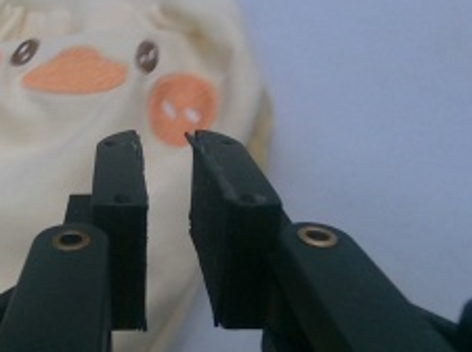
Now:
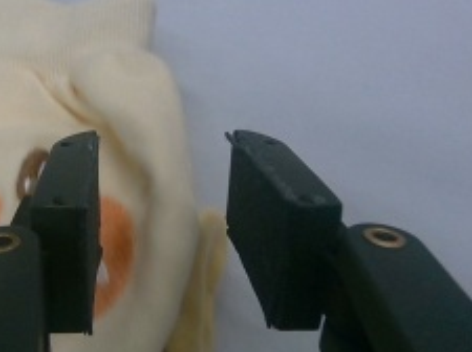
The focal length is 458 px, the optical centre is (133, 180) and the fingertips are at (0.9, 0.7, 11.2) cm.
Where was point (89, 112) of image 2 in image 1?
[177, 24]
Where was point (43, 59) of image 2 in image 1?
out of view
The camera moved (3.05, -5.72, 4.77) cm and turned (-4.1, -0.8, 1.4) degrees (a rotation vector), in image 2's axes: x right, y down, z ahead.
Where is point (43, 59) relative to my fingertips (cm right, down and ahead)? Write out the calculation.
Match in image 1: out of view, so can't triangulate
Depth by eye ≈ 17.7 cm
Right of the camera = (x − centre x) × depth ÷ focal length = (43 − 133) × 17.7 ÷ 458 = -3.5 cm
Down from the camera = (y − centre y) × depth ÷ focal length = (59 − 180) × 17.7 ÷ 458 = -4.7 cm
From the fingertips = (right, down, depth) − fingertips = (-3.5, -4.7, 17.7) − (0.9, 0.7, 11.2) = (-4.4, -5.4, 6.5) cm
Between the fingers? no
